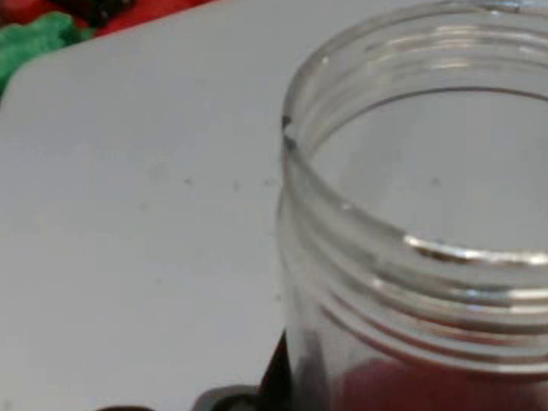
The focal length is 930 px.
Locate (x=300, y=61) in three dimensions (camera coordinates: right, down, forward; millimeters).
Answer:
(20, -109, 701)

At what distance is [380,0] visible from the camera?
729 mm

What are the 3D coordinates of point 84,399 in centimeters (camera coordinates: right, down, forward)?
(-10.5, 10.7, 51.8)

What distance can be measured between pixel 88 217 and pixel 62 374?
0.138 m

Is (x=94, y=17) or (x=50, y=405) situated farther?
(x=94, y=17)

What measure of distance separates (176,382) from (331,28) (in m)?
0.333

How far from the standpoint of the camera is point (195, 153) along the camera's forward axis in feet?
2.157

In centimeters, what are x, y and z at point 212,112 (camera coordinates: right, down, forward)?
(-4.6, -6.9, 69.1)

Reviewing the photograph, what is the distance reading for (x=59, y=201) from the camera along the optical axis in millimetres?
669

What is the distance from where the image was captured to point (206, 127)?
0.678 m

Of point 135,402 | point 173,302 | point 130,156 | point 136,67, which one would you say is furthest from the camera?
point 136,67

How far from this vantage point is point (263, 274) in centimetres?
54.4

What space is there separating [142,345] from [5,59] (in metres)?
0.552

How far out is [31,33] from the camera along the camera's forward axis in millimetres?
1008

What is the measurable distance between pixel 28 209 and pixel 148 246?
12.4cm

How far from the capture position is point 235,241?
0.573 m

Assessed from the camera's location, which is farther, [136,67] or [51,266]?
[136,67]

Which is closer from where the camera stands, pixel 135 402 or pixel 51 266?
pixel 135 402

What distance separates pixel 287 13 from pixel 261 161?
0.618 feet

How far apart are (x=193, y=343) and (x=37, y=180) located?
0.790ft

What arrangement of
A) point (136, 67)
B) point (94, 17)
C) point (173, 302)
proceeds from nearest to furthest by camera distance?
1. point (173, 302)
2. point (136, 67)
3. point (94, 17)

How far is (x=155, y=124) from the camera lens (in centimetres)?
70.3

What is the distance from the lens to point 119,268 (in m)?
0.591
